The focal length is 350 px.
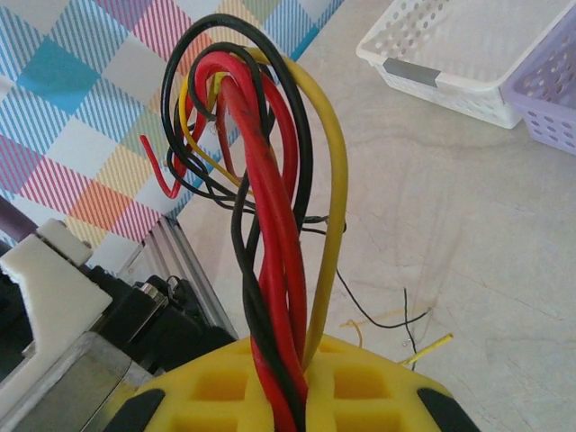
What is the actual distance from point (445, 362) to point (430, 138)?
25.4cm

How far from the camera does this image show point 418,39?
48.7 centimetres

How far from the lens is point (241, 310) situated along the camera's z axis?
20.03 inches

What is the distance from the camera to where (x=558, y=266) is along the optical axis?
0.295m

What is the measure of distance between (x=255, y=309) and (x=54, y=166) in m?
0.702

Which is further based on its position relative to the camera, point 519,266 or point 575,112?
point 519,266

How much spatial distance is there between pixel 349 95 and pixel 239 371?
21.36 inches

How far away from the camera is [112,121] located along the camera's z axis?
25.22 inches

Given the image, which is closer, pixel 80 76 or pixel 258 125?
pixel 258 125

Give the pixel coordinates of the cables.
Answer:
(270,198)

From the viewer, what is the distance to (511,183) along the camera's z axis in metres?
0.347

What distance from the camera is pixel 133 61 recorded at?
2.006ft

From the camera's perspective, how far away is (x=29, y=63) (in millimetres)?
542

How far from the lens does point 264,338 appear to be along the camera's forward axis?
63 millimetres

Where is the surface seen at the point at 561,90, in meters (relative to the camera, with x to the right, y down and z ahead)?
(0.266, -0.122, 0.336)

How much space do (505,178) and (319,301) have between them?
0.356m

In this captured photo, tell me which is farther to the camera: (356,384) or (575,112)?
(575,112)

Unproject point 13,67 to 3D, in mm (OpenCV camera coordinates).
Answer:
(-413, -228, 536)
